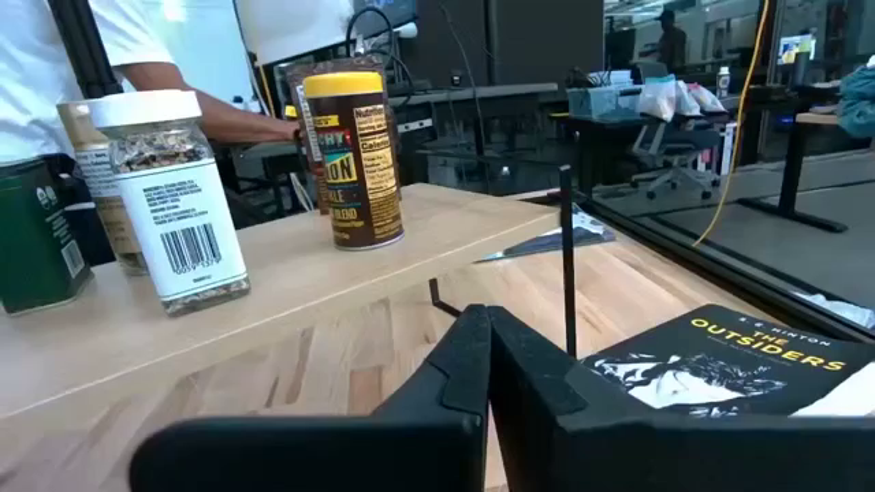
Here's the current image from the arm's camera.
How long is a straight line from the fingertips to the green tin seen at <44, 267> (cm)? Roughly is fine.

31

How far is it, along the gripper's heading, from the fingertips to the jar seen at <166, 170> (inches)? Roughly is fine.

5

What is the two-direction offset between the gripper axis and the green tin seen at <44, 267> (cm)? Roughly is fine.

left by 26, down by 5

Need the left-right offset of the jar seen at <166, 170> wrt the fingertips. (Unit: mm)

left by 148

